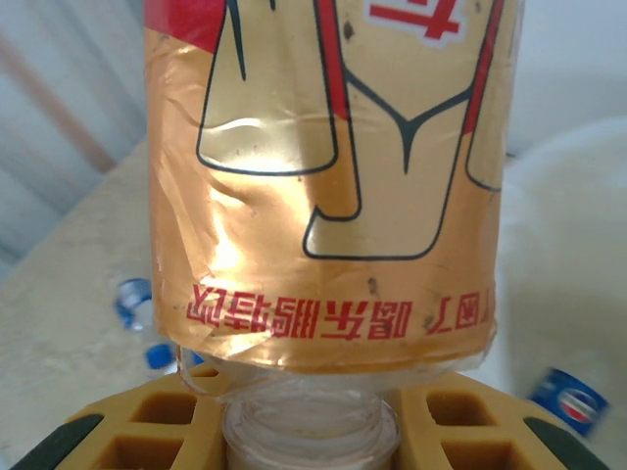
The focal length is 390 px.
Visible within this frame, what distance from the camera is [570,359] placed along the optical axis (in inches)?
15.33

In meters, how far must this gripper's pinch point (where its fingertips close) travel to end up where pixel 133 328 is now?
0.50

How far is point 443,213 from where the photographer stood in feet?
0.20

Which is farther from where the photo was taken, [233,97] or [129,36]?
[129,36]

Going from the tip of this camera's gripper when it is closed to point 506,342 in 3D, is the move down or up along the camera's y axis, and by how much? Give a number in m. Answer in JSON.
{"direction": "down", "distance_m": 0.086}

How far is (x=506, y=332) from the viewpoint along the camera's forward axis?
41.7cm

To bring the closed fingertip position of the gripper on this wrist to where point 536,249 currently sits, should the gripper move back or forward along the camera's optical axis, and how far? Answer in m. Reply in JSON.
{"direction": "forward", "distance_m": 0.203}

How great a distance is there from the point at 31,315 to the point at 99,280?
10.8 centimetres

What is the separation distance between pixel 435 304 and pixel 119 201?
69.1 centimetres

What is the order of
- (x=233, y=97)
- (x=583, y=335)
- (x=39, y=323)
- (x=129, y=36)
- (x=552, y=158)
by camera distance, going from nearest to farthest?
(x=233, y=97) → (x=552, y=158) → (x=583, y=335) → (x=39, y=323) → (x=129, y=36)

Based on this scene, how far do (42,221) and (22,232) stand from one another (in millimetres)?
36

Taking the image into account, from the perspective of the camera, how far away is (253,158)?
0.06 meters

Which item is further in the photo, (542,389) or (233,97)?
(542,389)

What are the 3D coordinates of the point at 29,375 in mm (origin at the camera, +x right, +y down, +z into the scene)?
(-383, 195, 521)

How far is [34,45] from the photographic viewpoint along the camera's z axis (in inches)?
22.70

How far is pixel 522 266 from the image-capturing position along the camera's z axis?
323 millimetres

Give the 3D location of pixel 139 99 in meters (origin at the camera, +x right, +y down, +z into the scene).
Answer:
(-0.340, -0.264, 0.761)

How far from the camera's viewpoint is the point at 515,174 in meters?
0.21

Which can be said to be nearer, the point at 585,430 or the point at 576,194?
the point at 576,194

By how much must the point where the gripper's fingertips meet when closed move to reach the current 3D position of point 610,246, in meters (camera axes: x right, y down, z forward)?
(0.241, -0.023, 0.214)

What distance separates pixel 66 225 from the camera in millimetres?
647

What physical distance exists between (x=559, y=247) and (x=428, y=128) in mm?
308

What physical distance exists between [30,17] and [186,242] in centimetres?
70.3

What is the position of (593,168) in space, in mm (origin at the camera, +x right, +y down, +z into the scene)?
(176, -40, 238)

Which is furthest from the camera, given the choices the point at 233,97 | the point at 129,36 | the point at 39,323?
the point at 129,36

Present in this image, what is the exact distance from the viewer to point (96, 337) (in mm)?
535
